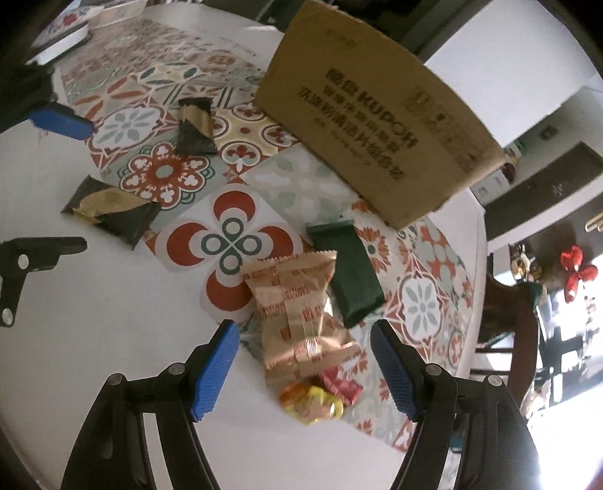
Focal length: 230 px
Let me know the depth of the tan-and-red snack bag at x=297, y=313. Approximately 13.6 cm.
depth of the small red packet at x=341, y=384 Approximately 14.4 cm.
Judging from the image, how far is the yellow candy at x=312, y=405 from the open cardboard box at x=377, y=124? Approximately 22.6 cm.
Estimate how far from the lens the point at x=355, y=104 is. Approximately 17.0 cm.
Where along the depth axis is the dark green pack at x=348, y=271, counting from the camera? Approximately 18.9 cm.
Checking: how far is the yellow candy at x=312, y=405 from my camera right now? Approximately 13.0 cm.
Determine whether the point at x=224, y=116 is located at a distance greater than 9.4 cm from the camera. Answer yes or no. Yes.
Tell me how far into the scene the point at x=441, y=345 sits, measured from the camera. Approximately 22.6 cm.
